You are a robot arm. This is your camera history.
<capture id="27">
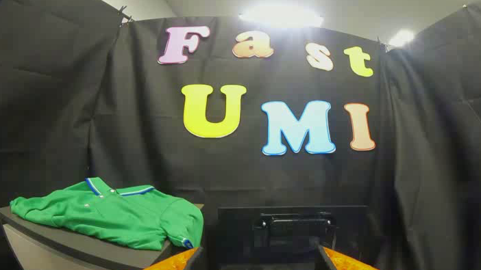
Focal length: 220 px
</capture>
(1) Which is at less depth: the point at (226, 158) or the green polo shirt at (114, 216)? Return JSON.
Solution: {"result": "green polo shirt at (114, 216)"}
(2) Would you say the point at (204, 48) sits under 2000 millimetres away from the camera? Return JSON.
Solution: {"result": true}
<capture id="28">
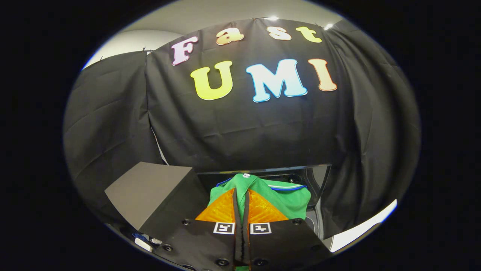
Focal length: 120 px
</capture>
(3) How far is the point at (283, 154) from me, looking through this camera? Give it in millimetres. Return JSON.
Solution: {"result_mm": 829}
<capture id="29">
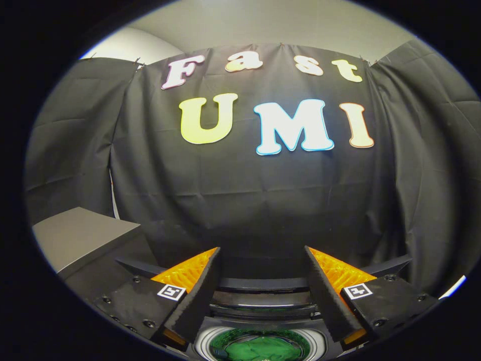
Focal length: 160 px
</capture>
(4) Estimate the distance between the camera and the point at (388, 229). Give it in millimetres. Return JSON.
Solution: {"result_mm": 562}
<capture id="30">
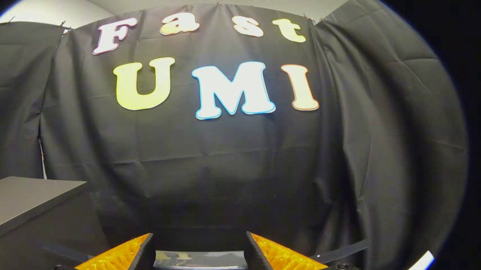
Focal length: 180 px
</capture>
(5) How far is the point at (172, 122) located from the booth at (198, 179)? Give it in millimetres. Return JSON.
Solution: {"result_mm": 320}
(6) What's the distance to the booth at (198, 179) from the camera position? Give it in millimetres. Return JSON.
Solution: {"result_mm": 760}
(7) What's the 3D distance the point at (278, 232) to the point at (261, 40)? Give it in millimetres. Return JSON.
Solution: {"result_mm": 1214}
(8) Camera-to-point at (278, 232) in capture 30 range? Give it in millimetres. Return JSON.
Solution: {"result_mm": 819}
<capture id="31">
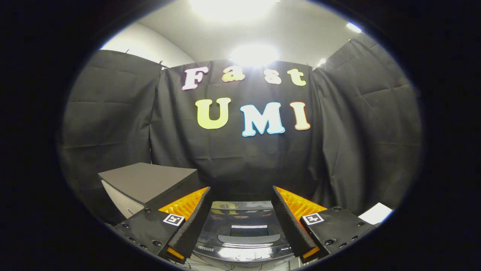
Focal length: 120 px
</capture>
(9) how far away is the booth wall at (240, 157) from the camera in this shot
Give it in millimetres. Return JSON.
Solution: {"result_mm": 974}
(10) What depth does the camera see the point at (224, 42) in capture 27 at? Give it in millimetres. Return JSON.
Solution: {"result_mm": 1164}
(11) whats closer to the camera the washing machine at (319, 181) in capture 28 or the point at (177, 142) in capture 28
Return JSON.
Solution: {"result": "washing machine at (319, 181) in capture 28"}
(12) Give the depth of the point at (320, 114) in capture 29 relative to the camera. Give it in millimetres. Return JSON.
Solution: {"result_mm": 657}
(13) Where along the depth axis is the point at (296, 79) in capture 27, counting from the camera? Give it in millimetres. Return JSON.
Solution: {"result_mm": 1121}
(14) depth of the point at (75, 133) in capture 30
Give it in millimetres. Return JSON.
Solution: {"result_mm": 616}
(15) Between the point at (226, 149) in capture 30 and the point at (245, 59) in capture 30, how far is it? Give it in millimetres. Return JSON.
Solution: {"result_mm": 539}
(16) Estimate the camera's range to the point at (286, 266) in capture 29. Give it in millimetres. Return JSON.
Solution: {"result_mm": 713}
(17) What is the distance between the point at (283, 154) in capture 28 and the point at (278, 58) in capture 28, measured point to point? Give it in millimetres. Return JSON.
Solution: {"result_mm": 778}
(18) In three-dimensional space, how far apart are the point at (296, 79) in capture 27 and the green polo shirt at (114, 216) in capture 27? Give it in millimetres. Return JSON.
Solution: {"result_mm": 1086}
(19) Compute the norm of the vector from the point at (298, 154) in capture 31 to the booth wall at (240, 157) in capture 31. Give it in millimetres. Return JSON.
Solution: {"result_mm": 503}
